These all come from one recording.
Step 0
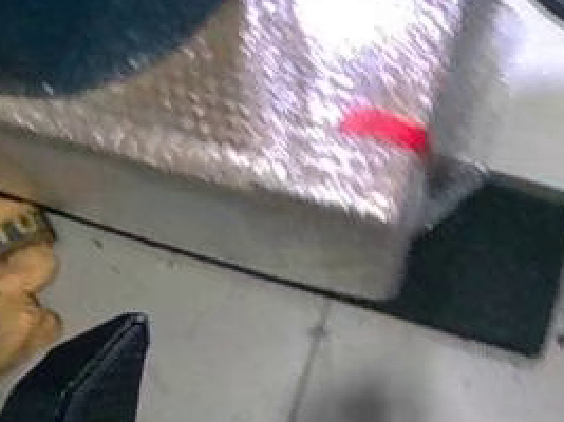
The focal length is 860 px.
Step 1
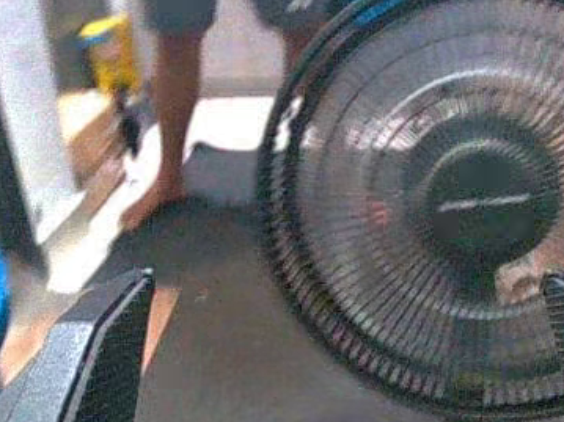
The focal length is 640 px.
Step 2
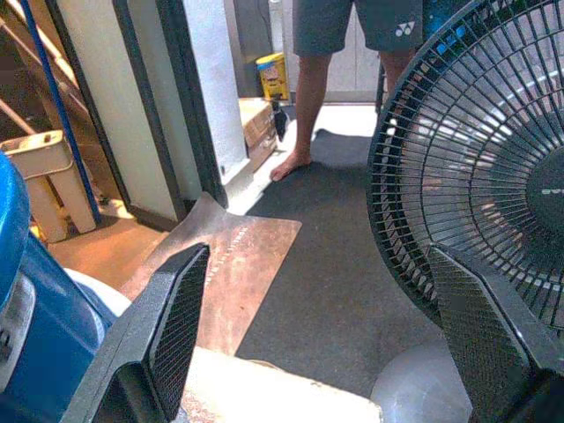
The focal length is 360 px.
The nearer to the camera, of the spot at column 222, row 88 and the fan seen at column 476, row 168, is the fan seen at column 476, row 168.
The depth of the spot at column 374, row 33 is 105.9 centimeters.
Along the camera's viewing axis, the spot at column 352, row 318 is 78.3 centimeters out.
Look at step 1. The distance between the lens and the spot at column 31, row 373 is 8.0 centimeters.
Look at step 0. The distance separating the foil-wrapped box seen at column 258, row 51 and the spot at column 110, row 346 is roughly 39.8 centimeters.
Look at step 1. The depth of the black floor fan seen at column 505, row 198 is 42.4 centimeters.
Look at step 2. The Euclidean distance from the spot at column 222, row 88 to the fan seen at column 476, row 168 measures 97.6 centimeters.
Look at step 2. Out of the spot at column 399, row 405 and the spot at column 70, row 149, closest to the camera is the spot at column 399, row 405.
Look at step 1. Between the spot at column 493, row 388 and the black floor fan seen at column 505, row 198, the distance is 13.6 centimeters.
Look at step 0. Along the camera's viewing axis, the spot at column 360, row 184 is 45.6 centimeters out.
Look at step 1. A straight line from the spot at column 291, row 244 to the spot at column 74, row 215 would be 103.9 centimeters long.
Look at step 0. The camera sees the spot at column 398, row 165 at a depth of 45.7 centimeters.
